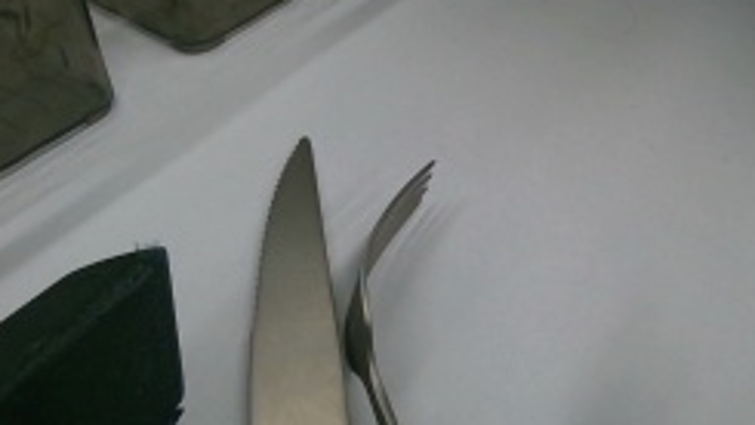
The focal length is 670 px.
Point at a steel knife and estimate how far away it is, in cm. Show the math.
Location: (297, 334)
Endpoints: (252, 378), (344, 367)
Size in the image = √((344 − 252)² + (378 − 367)²) = 93 px
True size ≈ 2.1 cm
Depth = focal length × true size ÷ size in the image = 670 × 2.1 ÷ 93 = 15.1 cm
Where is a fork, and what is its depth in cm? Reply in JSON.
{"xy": [362, 337], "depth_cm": 15.9}
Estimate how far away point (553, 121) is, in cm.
22.7
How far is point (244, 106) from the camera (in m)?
0.218
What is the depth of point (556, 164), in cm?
21.3
